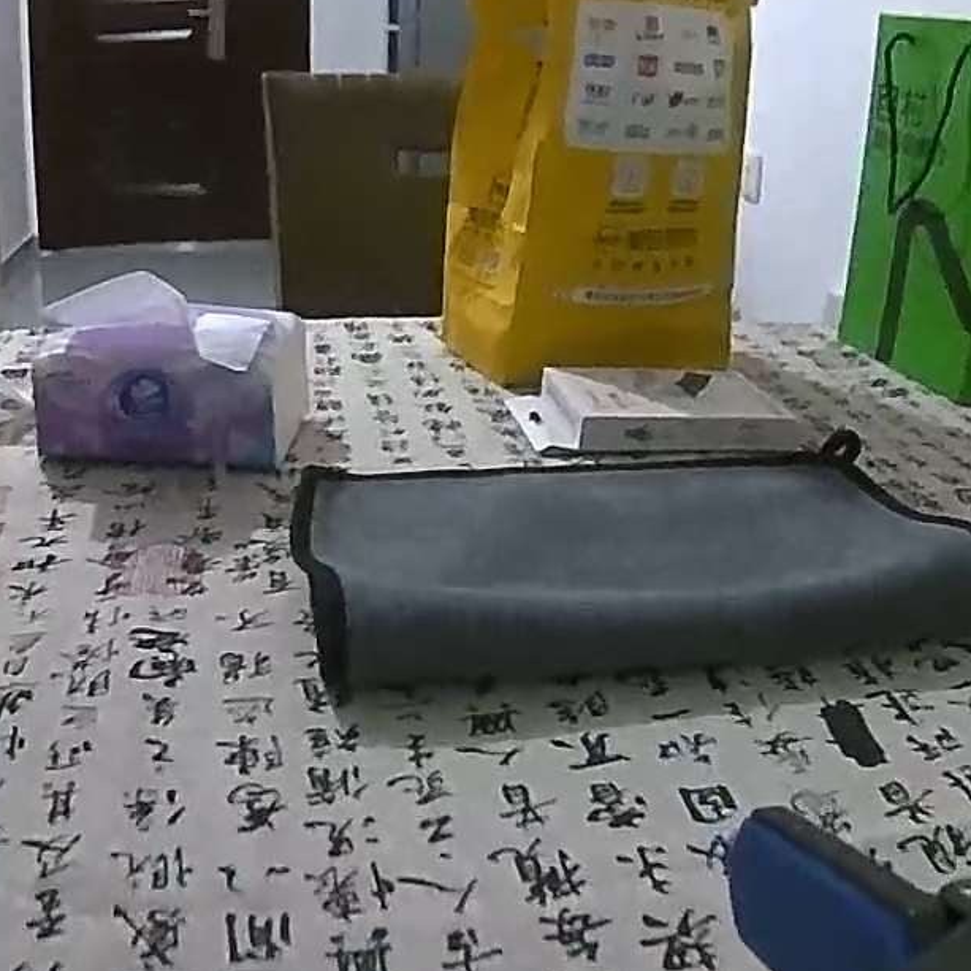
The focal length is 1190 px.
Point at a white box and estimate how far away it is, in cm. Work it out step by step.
Pixel: (664, 422)
Edges: (539, 411), (788, 411)
Size in pixels = 788 - 539 = 249 px
Actual size: about 14.6 cm
Distance from the camera = focal length * actual size / size in pixels = 1190 * 14.6 / 249 = 69.8 cm
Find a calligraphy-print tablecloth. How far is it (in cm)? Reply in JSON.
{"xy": [205, 821], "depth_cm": 35.5}
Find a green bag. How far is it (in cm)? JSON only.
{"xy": [968, 203], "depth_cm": 72.1}
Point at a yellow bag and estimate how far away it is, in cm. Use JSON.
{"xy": [596, 170], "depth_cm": 68.6}
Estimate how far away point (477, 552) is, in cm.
48.5
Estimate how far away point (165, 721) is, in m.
0.407
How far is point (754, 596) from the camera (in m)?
0.438
